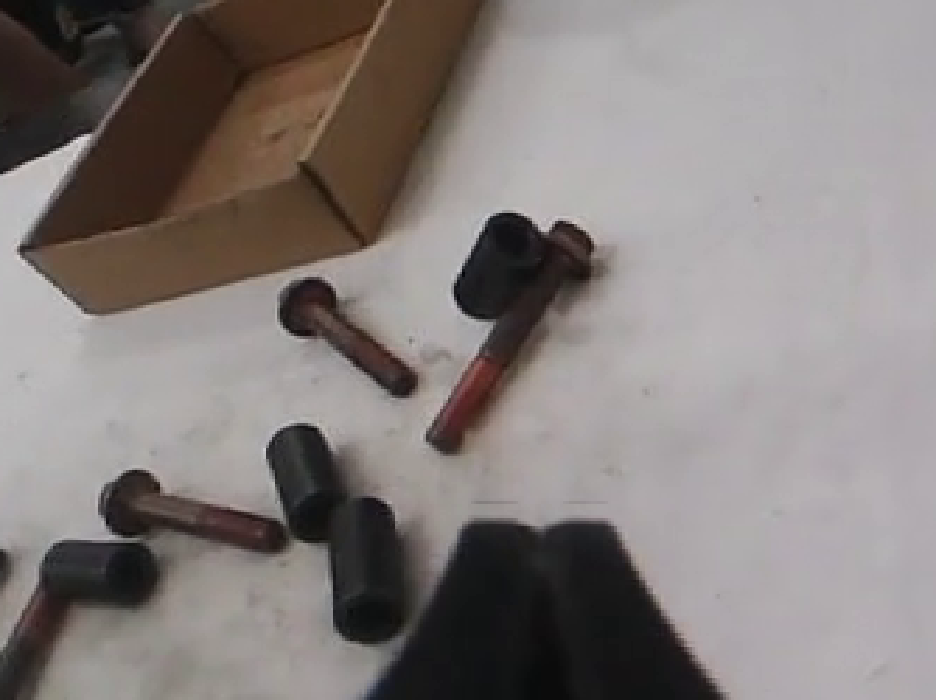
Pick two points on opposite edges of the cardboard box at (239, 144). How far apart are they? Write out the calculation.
Actual size ≈ 18.6 cm
Endpoints: (23, 243), (462, 44)
Size in the image = √((462 - 23)² + (243 - 44)²) = 482 px
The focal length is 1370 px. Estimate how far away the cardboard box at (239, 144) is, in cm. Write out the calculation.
Distance = focal length × actual size / size in the image = 1370 × 18.6 / 482 = 52.9 cm
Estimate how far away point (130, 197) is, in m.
0.575
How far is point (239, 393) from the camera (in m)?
0.449
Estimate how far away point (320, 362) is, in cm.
43.7
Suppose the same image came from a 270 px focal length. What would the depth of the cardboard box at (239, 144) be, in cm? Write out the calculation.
Distance = focal length × actual size / size in the image = 270 × 18.6 / 482 = 10.4 cm
